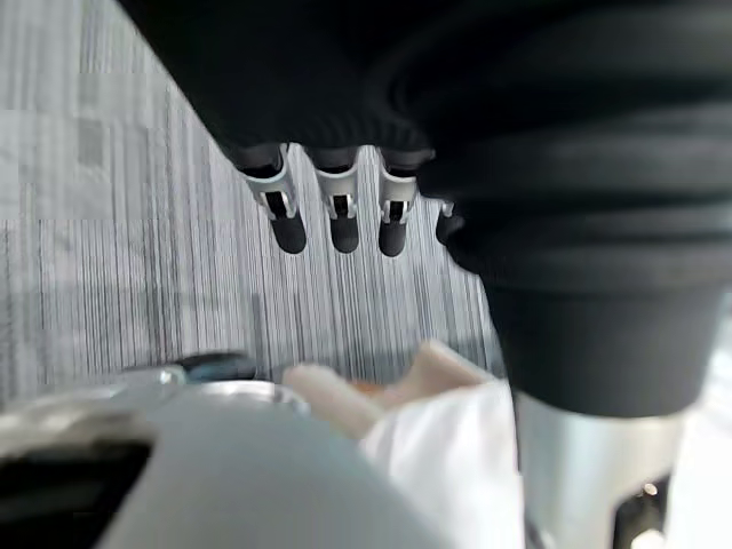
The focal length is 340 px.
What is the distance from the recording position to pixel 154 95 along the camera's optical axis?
0.600 m

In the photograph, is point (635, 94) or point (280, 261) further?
point (280, 261)

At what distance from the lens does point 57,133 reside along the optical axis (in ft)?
1.810

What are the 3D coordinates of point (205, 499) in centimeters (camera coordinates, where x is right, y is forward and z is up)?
(-6.0, 12.1, -7.5)

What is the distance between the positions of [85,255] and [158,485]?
57.3 centimetres

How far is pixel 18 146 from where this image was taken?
53.1 centimetres

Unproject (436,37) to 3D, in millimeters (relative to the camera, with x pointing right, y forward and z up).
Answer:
(9, 50, 36)

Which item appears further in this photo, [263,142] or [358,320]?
[358,320]

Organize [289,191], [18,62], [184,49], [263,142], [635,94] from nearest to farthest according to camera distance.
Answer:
[635,94], [184,49], [263,142], [289,191], [18,62]

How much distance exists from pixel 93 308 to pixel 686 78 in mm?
693

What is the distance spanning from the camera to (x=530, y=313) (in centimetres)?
6.6

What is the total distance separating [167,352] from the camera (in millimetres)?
569

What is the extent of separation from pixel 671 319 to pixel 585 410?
0.075 feet

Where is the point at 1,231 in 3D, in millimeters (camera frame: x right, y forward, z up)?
(-557, 509, 80)

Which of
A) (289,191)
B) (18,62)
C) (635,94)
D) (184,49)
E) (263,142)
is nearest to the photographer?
(635,94)

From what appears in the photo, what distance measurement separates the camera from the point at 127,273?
1.843 feet

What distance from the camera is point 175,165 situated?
604 mm

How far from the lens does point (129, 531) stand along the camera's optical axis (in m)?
0.115

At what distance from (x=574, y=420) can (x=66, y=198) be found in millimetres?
728

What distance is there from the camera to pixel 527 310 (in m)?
0.066

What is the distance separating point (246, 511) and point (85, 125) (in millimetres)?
709

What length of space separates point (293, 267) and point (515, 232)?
65.1 cm

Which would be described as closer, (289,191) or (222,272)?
(289,191)
